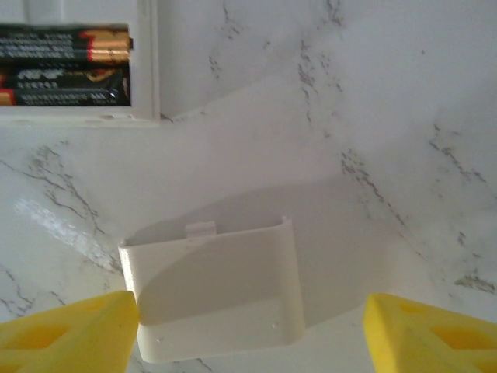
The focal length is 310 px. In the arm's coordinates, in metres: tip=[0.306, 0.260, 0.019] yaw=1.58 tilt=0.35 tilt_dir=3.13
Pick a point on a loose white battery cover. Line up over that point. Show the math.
Loose white battery cover: at (213, 291)
Where the gripper would land: (250, 304)
Offset right in the picture ≈ -0.011 m
Offset up in the picture ≈ 0.005 m
Picture right, in the arm's axes = (cos(yaw), sin(yaw)) = (cos(1.58), sin(1.58)) = (-0.009, 1.000)
Picture up, in the arm's axes = (-sin(yaw), cos(yaw)) = (-1.000, -0.009)
Move = offset right * picture right + offset up * picture up = -0.011 * (-0.009, 1.000) + 0.005 * (-1.000, -0.009) = (-0.005, -0.011) m
New position = tip + move = (0.306, 0.260) + (-0.005, -0.011) = (0.301, 0.249) m
Distance to move = sqrt((-0.005)^2 + (-0.011)^2) = 0.012 m
Lined up already (within 0.02 m)? 0.012 < 0.02, so yes
